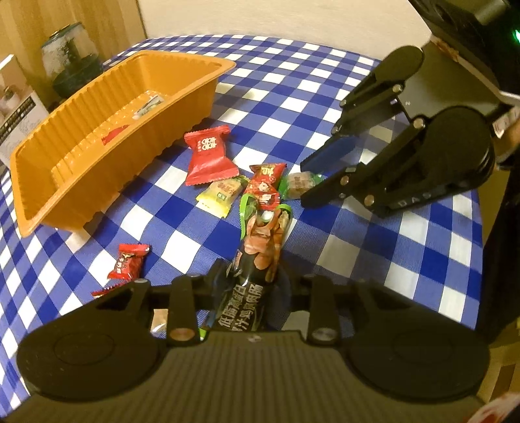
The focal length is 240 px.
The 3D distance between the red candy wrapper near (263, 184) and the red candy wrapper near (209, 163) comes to 0.054 meters.
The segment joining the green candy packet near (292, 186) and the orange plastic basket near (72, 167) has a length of 0.294 meters.
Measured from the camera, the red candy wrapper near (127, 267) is 0.168 meters away.
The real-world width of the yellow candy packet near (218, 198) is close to 0.026 meters.
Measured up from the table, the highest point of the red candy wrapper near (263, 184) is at 0.021 meters.
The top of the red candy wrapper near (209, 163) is 0.027 meters above the table.
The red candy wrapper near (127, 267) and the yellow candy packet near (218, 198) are 0.095 meters apart.
